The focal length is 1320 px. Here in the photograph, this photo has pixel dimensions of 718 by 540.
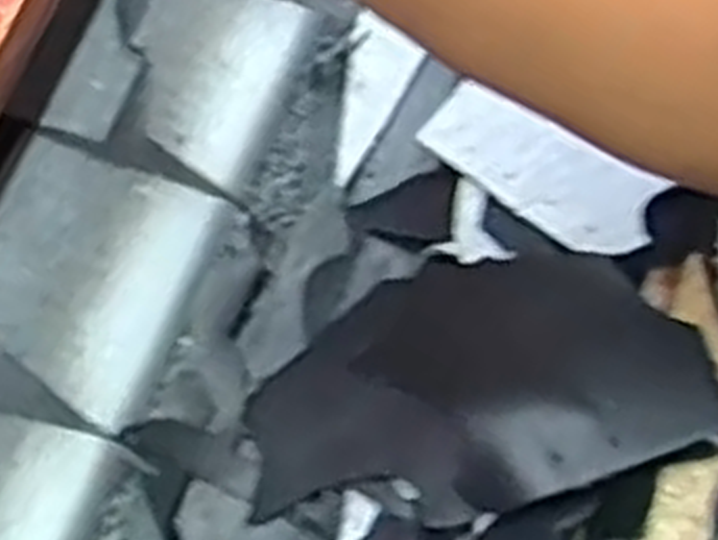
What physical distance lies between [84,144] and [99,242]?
0.155 feet

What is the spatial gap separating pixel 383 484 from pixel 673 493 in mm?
112

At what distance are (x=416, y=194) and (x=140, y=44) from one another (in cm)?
13.8

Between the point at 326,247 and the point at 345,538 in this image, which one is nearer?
the point at 345,538

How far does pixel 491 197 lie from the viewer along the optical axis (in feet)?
1.755

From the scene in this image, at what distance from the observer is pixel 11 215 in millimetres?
542

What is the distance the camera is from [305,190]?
577 millimetres

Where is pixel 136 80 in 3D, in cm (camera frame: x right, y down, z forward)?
(-9.5, -8.2, 56.8)

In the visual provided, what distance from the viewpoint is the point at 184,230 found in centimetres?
53.7

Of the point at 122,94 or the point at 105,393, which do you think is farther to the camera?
the point at 122,94

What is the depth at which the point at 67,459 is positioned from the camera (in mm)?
505

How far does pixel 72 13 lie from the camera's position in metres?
0.663

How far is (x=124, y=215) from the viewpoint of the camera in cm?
54.0

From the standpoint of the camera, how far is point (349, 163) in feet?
1.901

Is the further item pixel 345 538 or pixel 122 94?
pixel 122 94

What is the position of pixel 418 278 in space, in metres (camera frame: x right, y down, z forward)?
(0.024, 0.003, 0.536)

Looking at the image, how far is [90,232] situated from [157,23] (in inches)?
4.06

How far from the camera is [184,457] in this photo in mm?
528

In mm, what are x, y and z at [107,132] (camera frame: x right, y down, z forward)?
(-106, -58, 557)

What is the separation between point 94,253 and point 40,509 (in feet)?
0.339

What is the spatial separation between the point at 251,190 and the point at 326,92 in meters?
0.058
